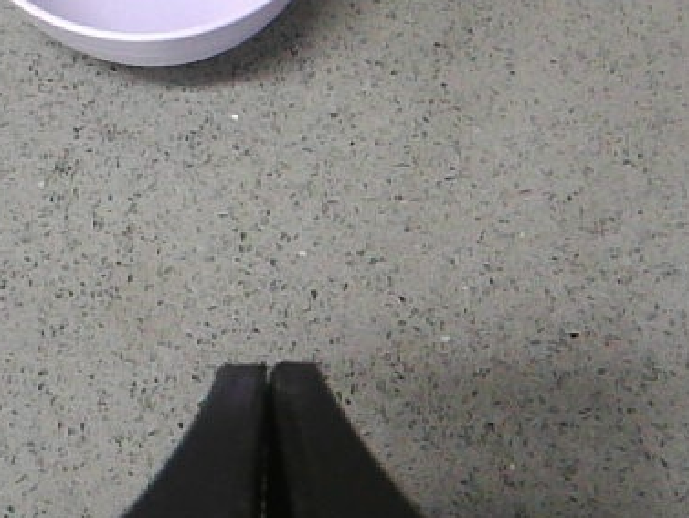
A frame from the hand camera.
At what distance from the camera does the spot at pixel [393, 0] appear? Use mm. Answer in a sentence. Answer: Relative to the camera, the spot at pixel [393, 0] sits at a depth of 361 mm.
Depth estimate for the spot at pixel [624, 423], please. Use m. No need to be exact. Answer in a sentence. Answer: From the viewpoint of this photo, the spot at pixel [624, 423] is 0.32 m away.
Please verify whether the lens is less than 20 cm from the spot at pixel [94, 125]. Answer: Nope
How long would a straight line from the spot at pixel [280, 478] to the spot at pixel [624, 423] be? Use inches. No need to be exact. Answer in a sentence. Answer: distance from the spot at pixel [280, 478] to the spot at pixel [624, 423] is roughly 10 in
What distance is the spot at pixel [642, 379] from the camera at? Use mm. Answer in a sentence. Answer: The estimated depth of the spot at pixel [642, 379] from the camera is 323 mm.
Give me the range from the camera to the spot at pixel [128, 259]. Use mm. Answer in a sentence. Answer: In this image, the depth of the spot at pixel [128, 259] is roughly 318 mm.
